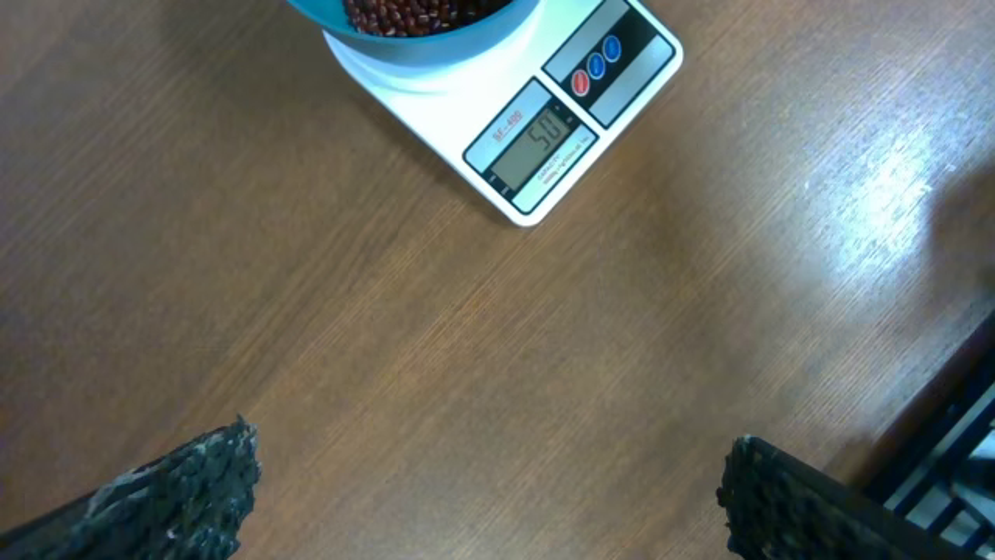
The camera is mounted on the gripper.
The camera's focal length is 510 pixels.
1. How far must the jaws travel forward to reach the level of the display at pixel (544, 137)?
Estimated 247 mm.
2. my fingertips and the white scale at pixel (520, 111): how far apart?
It measures 255 mm.
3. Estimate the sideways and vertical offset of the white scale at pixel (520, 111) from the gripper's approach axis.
It's 13 mm right and 30 mm up.
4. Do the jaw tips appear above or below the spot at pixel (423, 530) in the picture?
In the picture, the jaw tips are above the spot at pixel (423, 530).
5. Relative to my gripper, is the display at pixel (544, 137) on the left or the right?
That's right.
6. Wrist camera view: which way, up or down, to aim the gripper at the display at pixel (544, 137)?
Go up.
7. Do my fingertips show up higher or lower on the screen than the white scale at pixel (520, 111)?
In the frame, the fingertips appear lower than the white scale at pixel (520, 111).
